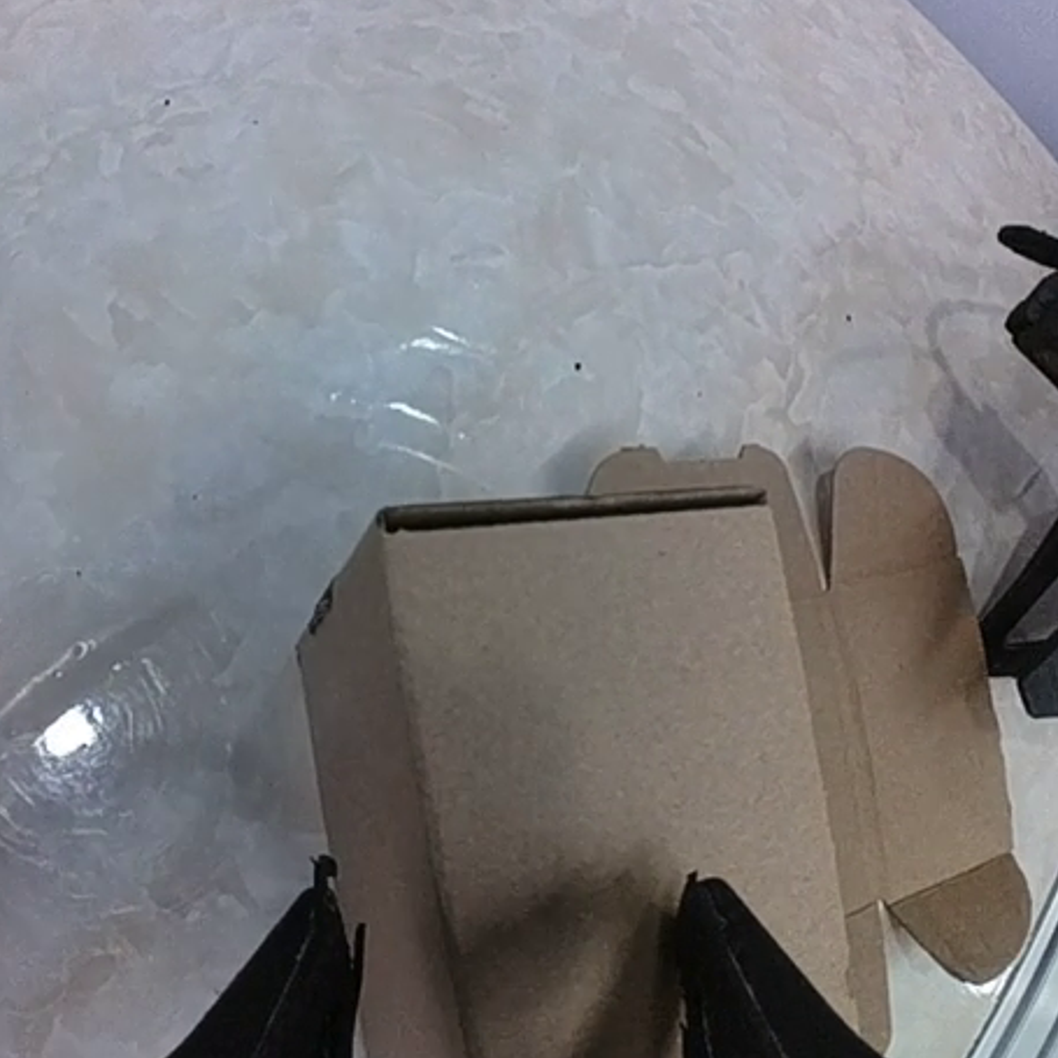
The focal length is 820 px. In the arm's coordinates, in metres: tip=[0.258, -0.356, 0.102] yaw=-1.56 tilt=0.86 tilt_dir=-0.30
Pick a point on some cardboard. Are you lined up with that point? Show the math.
Cardboard: at (589, 698)
Spot straight below the gripper: (512, 919)
Gap right in the picture ≈ 0.008 m
Gap up in the picture ≈ 0.028 m
Picture right, in the arm's axes = (cos(yaw), sin(yaw)) = (cos(-1.56), sin(-1.56)) = (0.011, -1.000)
Picture up, in the arm's axes = (-sin(yaw), cos(yaw)) = (1.000, 0.011)
Move = gap right × picture right + gap up × picture up = 0.008 × (0.011, -1.000) + 0.028 × (1.000, 0.011) = (0.028, -0.008) m
Target = tip + move = (0.258, -0.356) + (0.028, -0.008) = (0.286, -0.364) m
Distance to move = √(0.028² + (-0.008)²) = 0.029 m
Lined up (within 0.02 m)? 0.029 ≥ 0.02, so no
